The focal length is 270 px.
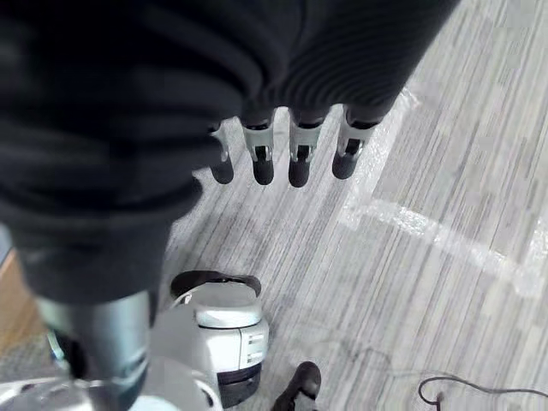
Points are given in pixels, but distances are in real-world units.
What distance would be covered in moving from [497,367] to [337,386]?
0.404 metres

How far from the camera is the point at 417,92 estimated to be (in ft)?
2.321

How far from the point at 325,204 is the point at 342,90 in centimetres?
59.5

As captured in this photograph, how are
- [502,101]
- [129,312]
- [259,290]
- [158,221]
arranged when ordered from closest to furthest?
[158,221], [129,312], [259,290], [502,101]

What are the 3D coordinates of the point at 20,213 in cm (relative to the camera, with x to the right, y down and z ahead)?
(-7.9, -0.1, 8.9)

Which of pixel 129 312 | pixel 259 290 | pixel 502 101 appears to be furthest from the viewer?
pixel 502 101

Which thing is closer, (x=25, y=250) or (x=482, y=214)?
(x=25, y=250)

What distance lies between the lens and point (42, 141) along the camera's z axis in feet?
0.262

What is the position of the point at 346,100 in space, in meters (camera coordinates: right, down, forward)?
(0.026, -0.036, 0.083)

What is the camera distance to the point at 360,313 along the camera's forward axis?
634mm

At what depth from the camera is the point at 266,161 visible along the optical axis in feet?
0.790

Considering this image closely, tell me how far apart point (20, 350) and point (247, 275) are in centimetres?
47.1

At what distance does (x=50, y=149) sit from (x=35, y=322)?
53.1cm

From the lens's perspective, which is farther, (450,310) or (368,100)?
(450,310)

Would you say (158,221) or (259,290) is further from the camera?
(259,290)

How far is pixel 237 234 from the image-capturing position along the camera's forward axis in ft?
2.071

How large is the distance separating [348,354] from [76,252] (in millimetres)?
657

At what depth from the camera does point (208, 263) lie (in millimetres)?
615

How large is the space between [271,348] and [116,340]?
540 mm

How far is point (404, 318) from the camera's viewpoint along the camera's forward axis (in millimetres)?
641

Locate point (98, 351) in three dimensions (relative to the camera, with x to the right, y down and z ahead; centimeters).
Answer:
(-7.9, 6.4, 13.1)

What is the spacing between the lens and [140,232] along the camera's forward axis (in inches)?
4.22

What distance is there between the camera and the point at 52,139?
8.0cm
